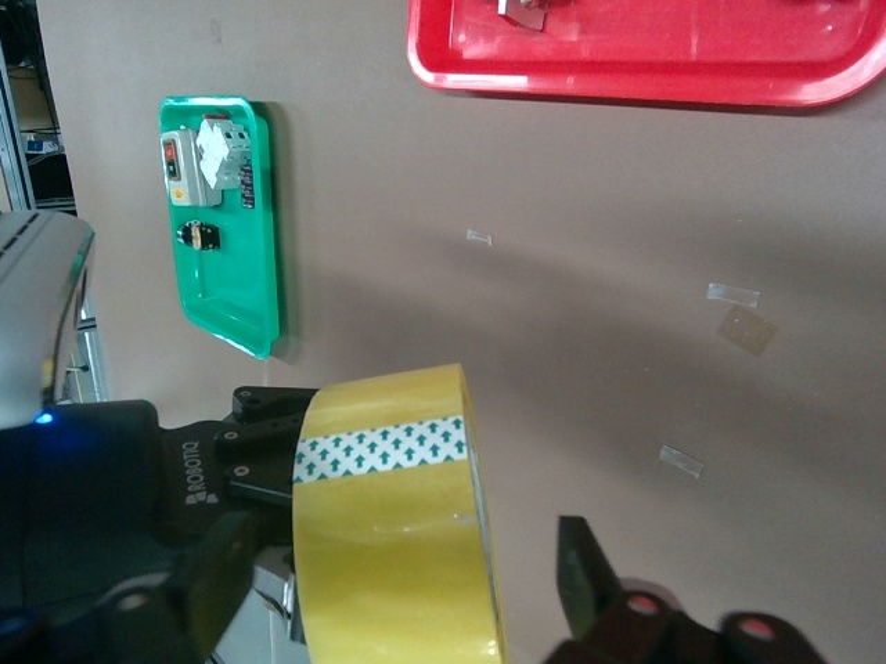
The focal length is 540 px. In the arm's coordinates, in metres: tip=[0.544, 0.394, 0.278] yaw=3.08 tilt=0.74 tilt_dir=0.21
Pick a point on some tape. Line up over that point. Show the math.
Tape: at (395, 570)
Where the gripper would land: (416, 525)
Gap right in the image ~ -0.002 m
Gap up in the image ~ -0.013 m
Image right, in the arm's axes = (cos(yaw), sin(yaw)) = (cos(3.08), sin(3.08)) = (-0.998, 0.062)
Image up, in the arm's axes = (-sin(yaw), cos(yaw)) = (-0.062, -0.998)
Move = gap right * image right + gap up * image up = -0.002 * (-0.998, 0.062) + (-0.013) * (-0.062, -0.998) = (0.003, 0.013) m
New position = tip + move = (0.544, 0.394) + (0.003, 0.013) = (0.547, 0.407) m
Length of the move = sqrt(0.003**2 + 0.013**2) = 0.013 m
Lined up already (within 0.02 m)? 0.013 < 0.02, so yes
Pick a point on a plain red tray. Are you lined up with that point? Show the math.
Plain red tray: at (709, 51)
Where the gripper would land: (416, 525)
Gap right in the image ~ -0.014 m, after correcting for the viewing angle (in raw pixels, the point is right of the landing spot)
Gap up in the image ~ 0.172 m
Image right, in the arm's axes = (cos(yaw), sin(yaw)) = (cos(3.08), sin(3.08)) = (-0.998, 0.062)
Image up, in the arm's axes = (-sin(yaw), cos(yaw)) = (-0.062, -0.998)
Move = gap right * image right + gap up * image up = -0.014 * (-0.998, 0.062) + 0.172 * (-0.062, -0.998) = (0.003, -0.173) m
New position = tip + move = (0.544, 0.394) + (0.003, -0.173) = (0.547, 0.221) m
Length of the move = sqrt(0.003**2 + (-0.173)**2) = 0.173 m
Lined up (within 0.02 m)? 0.173 >= 0.02, so no
